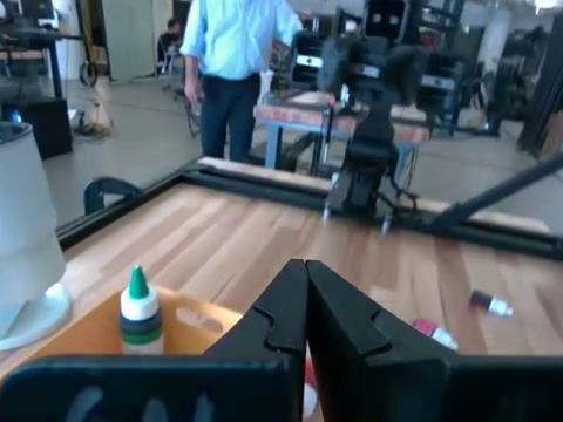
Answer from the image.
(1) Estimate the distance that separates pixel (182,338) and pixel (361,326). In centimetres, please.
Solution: It's about 30.3 cm.
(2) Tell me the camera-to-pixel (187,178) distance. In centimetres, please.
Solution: Estimated at 78.6 cm.
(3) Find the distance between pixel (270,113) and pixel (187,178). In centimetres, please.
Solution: I'd say 103.6 cm.
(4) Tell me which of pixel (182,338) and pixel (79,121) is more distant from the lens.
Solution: Looks like pixel (79,121).
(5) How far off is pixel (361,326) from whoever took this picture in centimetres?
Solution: Pixel (361,326) sits about 6.8 cm away.
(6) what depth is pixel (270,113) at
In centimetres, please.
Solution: Pixel (270,113) sits about 173.9 cm away.
